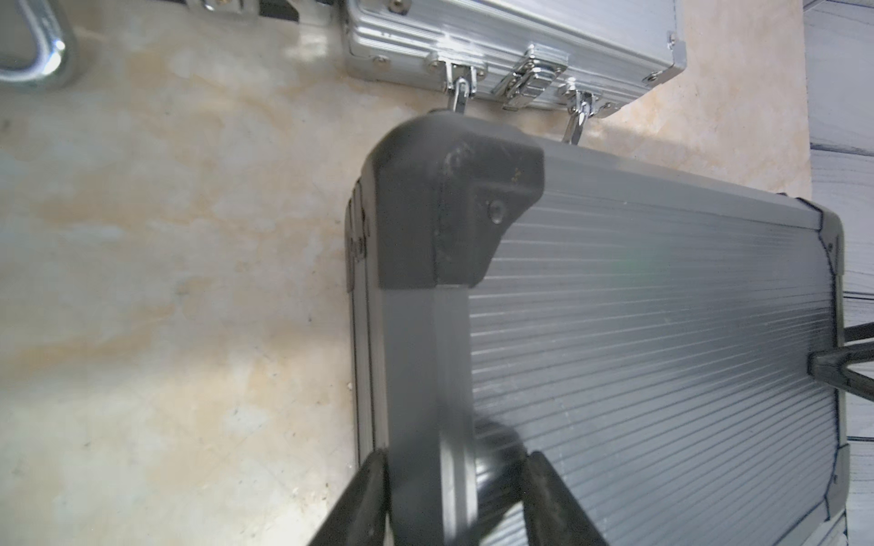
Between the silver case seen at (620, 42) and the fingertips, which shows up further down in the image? The fingertips are further down in the image.
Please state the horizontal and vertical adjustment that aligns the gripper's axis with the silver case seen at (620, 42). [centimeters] The sideways and vertical offset from the gripper's axis to the silver case seen at (620, 42) is 9.7 cm to the right and 12.1 cm up.
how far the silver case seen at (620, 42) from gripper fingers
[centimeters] The silver case seen at (620, 42) is 20.9 cm away.
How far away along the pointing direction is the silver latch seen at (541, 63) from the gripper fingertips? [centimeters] Estimated 12.9 cm.
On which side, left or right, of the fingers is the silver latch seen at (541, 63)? Going by the photo, right.
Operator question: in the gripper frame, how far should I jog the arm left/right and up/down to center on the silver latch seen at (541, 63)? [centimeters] The sideways and vertical offset from the gripper's axis to the silver latch seen at (541, 63) is 5.3 cm to the right and 11.0 cm up.
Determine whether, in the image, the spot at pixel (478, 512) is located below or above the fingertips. In the image, the spot at pixel (478, 512) is below the fingertips.
